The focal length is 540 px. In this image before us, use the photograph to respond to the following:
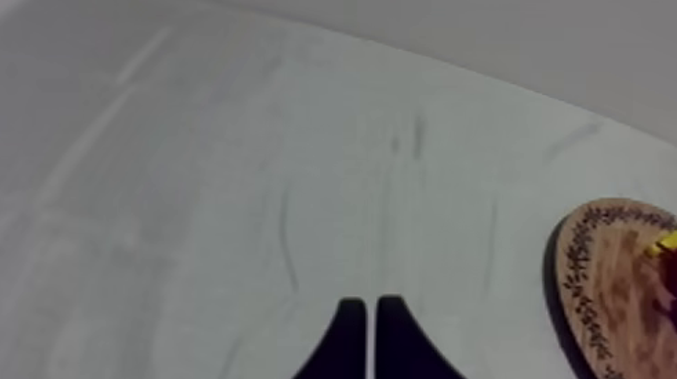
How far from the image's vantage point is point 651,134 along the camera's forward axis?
67.7cm

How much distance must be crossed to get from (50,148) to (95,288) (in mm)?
151

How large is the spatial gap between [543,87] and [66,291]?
0.61 metres

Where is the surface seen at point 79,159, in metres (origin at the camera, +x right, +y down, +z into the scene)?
(-0.210, -0.025, 0.396)

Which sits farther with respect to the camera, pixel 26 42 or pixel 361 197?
pixel 26 42

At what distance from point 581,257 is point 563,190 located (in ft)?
0.35

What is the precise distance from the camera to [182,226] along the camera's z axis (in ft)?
1.22

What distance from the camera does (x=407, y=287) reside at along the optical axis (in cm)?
37.6

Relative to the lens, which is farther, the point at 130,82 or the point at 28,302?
the point at 130,82

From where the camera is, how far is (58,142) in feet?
1.32

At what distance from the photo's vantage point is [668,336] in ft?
1.23

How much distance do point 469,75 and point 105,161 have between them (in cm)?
45.8

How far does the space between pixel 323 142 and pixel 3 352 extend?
318 millimetres

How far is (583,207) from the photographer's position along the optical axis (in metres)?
0.47

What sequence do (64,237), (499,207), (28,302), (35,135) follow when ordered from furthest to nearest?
(499,207) > (35,135) > (64,237) > (28,302)

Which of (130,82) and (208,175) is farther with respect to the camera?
(130,82)

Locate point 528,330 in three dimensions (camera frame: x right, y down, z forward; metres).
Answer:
(0.139, 0.103, 0.364)

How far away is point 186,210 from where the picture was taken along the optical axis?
0.38 meters

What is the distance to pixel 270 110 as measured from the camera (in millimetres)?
499

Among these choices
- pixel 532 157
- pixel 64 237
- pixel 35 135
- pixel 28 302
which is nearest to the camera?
pixel 28 302

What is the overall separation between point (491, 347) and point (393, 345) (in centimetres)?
28.0

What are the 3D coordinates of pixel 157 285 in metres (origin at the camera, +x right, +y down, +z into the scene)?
(-0.118, 0.062, 0.330)

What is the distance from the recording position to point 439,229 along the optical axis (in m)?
0.43
